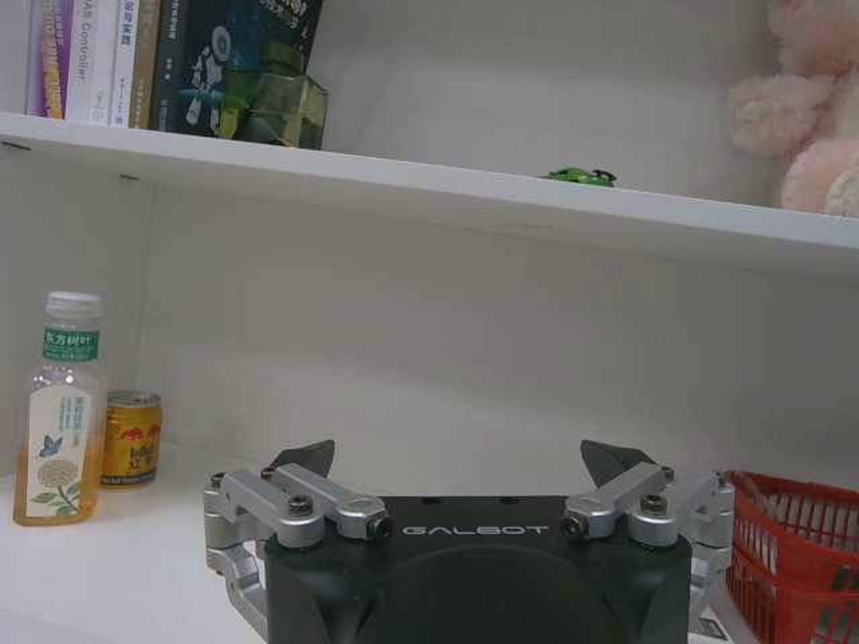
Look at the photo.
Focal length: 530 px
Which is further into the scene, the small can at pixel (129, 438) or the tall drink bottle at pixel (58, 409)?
small can
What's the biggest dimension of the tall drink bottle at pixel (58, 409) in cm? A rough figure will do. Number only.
20
